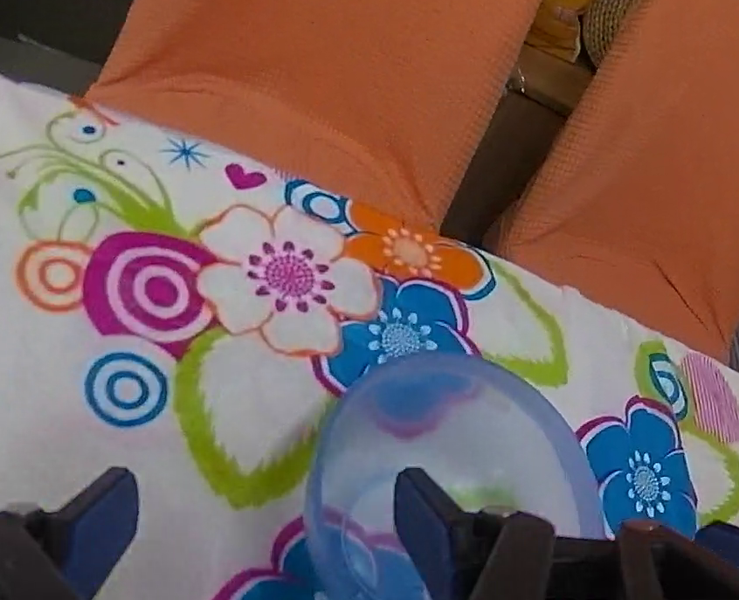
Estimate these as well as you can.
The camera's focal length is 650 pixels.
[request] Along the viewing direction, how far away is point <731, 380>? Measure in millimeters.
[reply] 356mm
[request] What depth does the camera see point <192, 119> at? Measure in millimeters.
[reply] 628mm
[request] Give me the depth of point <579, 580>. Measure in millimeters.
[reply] 98mm
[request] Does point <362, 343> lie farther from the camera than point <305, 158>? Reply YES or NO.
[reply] NO
